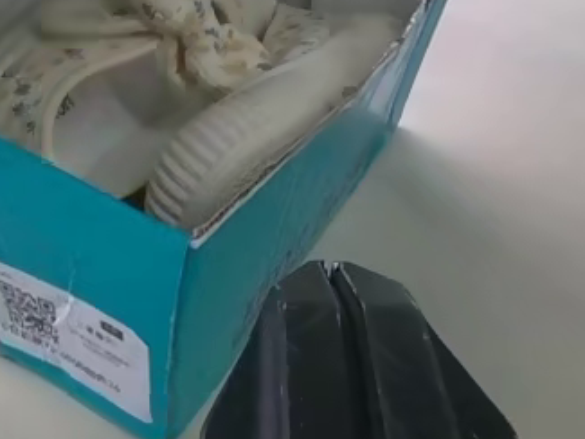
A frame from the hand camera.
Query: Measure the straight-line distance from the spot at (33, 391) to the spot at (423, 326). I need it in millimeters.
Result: 160 mm
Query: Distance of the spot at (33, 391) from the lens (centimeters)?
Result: The camera is 20.3 cm from the spot at (33, 391).
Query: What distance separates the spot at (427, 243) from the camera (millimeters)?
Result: That's 287 mm.
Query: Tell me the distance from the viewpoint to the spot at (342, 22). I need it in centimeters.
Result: It's roughly 29.0 cm from the lens.
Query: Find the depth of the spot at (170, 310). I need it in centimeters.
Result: Maybe 15.6 cm.
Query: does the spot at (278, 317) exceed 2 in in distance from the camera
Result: Yes.
